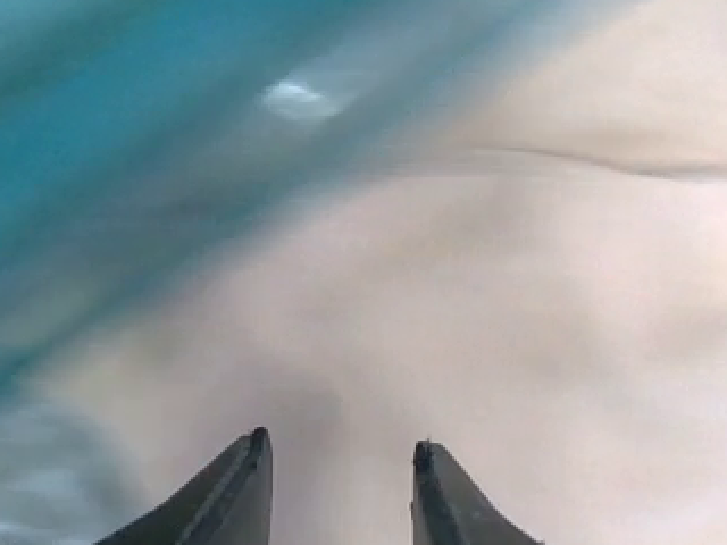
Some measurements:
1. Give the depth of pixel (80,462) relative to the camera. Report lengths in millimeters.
192 millimeters
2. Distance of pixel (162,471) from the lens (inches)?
7.8 inches
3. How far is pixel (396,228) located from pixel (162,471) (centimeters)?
7.6 centimeters
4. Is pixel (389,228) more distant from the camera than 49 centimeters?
No
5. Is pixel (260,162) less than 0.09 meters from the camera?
No
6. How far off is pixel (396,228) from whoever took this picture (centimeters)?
19.8 centimeters
